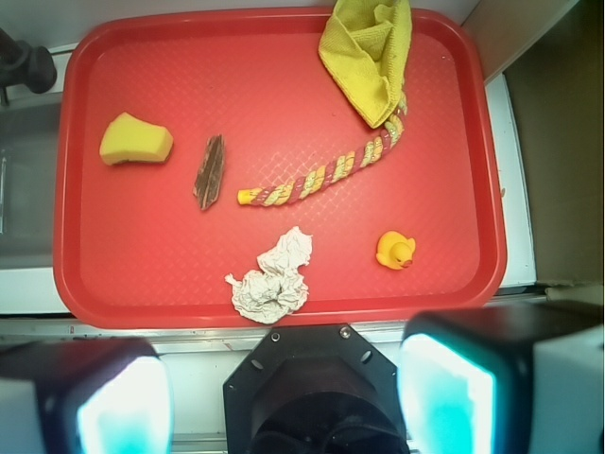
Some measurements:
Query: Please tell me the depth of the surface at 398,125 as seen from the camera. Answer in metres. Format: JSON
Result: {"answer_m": 0.288}
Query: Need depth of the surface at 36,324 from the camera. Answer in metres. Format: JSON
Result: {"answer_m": 0.292}
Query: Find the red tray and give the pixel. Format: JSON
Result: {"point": [171, 284]}
